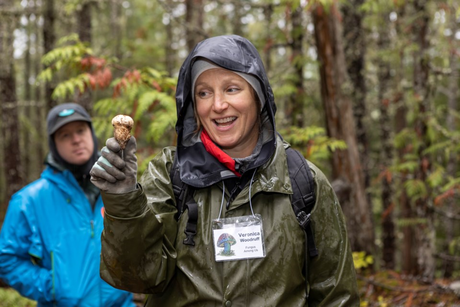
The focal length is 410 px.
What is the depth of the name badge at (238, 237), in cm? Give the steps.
Endpoints: (213, 240), (263, 235)
Real size: about 27.1 cm
Size in the image = sqrt((263 - 213)^2 + (240 - 235)^2) = 50 px
Distance from the camera = focal length * real size / size in the image = 410 * 27.1 / 50 = 222.2 cm
